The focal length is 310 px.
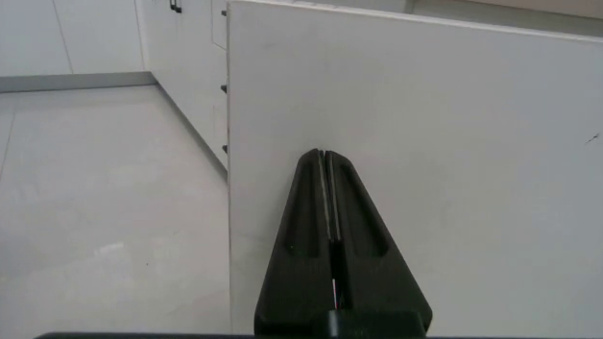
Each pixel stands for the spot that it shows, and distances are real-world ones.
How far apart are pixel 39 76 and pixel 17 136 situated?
0.522 meters

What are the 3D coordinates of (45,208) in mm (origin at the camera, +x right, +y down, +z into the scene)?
(-885, 136, 1075)

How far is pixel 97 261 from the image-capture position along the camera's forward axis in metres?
0.922

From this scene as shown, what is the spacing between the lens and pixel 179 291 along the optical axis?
0.883m

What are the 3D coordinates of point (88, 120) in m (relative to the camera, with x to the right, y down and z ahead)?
(-1.141, -0.262, 1.668)

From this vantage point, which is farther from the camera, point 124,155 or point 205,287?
point 124,155

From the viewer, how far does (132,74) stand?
1.974 m

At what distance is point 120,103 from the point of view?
6.259ft

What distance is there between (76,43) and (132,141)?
2.433 ft

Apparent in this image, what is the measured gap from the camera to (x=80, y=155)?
1.374 m

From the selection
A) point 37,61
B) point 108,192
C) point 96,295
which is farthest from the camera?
point 37,61

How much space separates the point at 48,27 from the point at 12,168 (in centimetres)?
88.1

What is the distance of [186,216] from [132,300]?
35.5cm

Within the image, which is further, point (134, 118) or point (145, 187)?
point (134, 118)

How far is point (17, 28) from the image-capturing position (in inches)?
63.08

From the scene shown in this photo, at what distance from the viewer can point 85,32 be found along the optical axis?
173.5 cm

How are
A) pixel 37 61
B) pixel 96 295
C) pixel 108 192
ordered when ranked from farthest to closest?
pixel 37 61
pixel 108 192
pixel 96 295

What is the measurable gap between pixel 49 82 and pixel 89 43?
326 mm

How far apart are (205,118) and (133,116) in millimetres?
743

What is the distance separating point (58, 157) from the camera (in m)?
1.338

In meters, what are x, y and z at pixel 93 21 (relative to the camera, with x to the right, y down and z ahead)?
(-1.155, -0.821, 1.726)

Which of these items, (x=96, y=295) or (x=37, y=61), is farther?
(x=37, y=61)

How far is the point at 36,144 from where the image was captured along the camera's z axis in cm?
140.4
